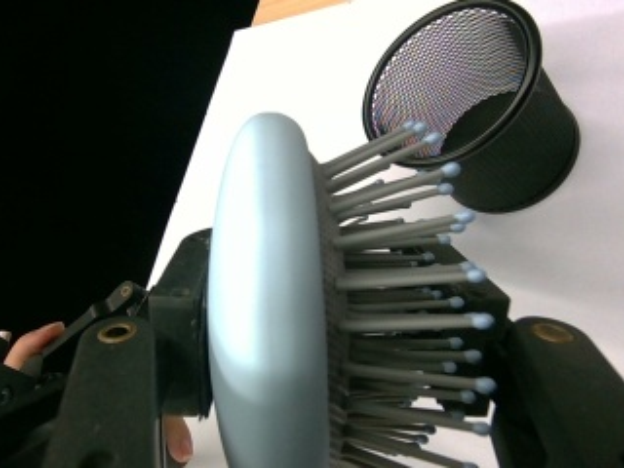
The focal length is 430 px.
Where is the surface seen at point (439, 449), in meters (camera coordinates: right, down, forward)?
(0.078, 0.134, 0.270)

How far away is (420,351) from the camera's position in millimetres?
75

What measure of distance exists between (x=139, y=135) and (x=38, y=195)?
291 mm

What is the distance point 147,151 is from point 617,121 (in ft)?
3.329

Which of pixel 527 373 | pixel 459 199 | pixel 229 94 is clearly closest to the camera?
pixel 527 373

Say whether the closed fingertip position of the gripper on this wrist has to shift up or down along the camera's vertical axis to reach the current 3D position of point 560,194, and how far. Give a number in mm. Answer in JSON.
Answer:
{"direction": "up", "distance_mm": 30}

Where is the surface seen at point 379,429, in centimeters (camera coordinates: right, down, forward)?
(1.2, 3.6, 7.9)

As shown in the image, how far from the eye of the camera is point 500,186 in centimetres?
24.3

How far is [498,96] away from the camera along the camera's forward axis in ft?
0.961

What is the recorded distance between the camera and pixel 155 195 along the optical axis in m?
1.091

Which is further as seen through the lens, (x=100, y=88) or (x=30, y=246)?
(x=100, y=88)

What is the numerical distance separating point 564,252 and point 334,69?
10.51 inches

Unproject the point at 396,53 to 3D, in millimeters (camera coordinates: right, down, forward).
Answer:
(47, -102, 243)

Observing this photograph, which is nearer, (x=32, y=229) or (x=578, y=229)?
(x=578, y=229)

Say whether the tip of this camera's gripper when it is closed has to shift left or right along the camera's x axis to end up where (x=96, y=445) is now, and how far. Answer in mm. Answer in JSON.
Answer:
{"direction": "left", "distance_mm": 22}

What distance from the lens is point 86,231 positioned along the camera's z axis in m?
0.952

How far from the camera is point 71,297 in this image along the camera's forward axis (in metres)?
0.946

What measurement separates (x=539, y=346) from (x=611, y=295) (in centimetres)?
20.5

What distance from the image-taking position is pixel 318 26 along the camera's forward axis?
0.450 meters

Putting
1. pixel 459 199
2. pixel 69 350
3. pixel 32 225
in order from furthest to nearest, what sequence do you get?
1. pixel 32 225
2. pixel 459 199
3. pixel 69 350

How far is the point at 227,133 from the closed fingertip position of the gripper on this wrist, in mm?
435

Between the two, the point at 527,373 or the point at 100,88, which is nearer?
the point at 527,373

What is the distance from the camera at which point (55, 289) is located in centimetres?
91.2

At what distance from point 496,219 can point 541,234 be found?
2.8cm

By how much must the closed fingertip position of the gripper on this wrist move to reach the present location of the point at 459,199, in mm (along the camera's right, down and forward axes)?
(96, -28, 171)

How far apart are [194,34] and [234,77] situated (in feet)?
2.428

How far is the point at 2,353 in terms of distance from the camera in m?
0.173
